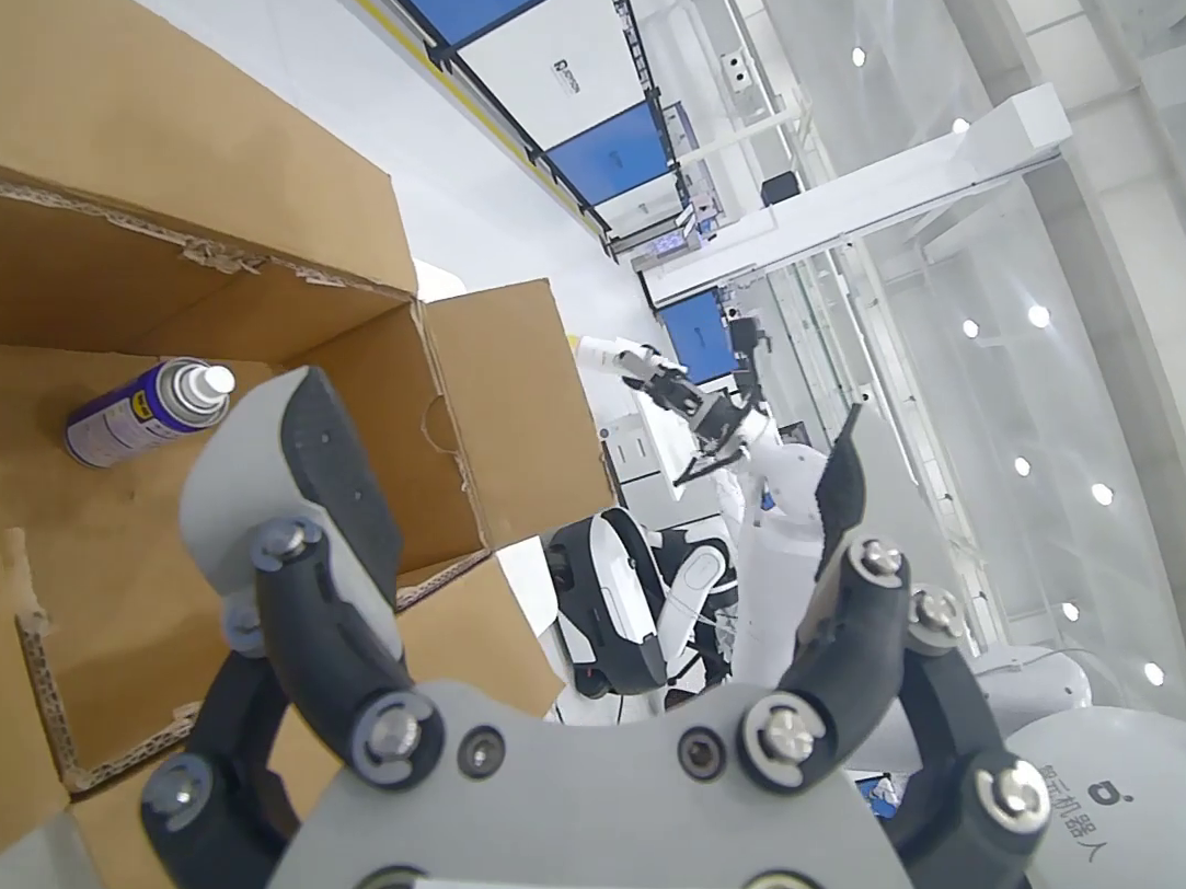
Give me the width of the spray can seen at (141, 415), please. Roughly is fine.
approx. 43 millimeters

how long the spray can seen at (141, 415) is? Roughly is fine.
approx. 111 millimeters

How far back from the lens is the spray can seen at (141, 415)? Roughly is fine.
approx. 289 millimeters

